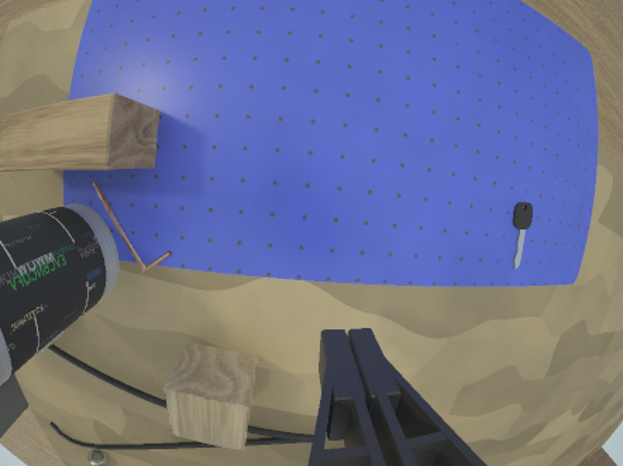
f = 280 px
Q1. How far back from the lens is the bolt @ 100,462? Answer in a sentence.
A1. The camera sees the bolt @ 100,462 at a depth of 7.0 inches.

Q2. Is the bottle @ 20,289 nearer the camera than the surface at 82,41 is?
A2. yes

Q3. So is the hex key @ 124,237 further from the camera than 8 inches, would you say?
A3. no

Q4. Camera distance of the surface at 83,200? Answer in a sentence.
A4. The estimated depth of the surface at 83,200 from the camera is 5.3 inches.

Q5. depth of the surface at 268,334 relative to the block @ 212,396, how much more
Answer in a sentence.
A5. Along the optical axis, the surface at 268,334 is offset behind the block @ 212,396 by 1.6 inches.

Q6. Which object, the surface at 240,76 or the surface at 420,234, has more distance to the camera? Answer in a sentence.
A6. Out of the surface at 240,76 and the surface at 420,234, the one further from the camera is the surface at 420,234.

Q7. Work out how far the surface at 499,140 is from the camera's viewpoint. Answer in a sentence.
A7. In this image, the depth of the surface at 499,140 is roughly 5.7 inches.

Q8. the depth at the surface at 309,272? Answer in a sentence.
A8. The surface at 309,272 sits 6.1 inches from the camera.

